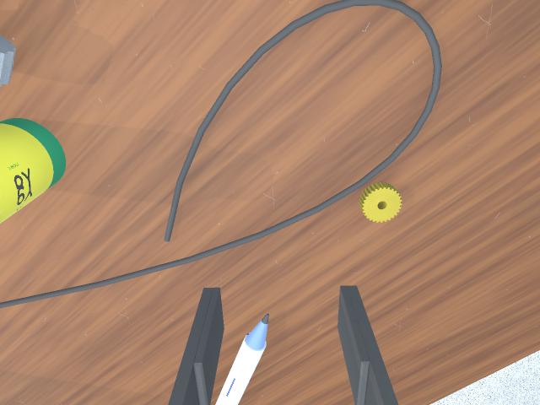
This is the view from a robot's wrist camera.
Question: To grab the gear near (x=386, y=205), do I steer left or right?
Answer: right

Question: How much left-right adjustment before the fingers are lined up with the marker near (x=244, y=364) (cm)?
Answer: left by 2.6 centimetres

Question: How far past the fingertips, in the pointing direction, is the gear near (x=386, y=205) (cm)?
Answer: ~11.9 centimetres

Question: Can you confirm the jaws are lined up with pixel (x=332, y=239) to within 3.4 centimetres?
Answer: nope

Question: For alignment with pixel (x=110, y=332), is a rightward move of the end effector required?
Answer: nope

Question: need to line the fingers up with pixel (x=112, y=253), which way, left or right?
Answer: left

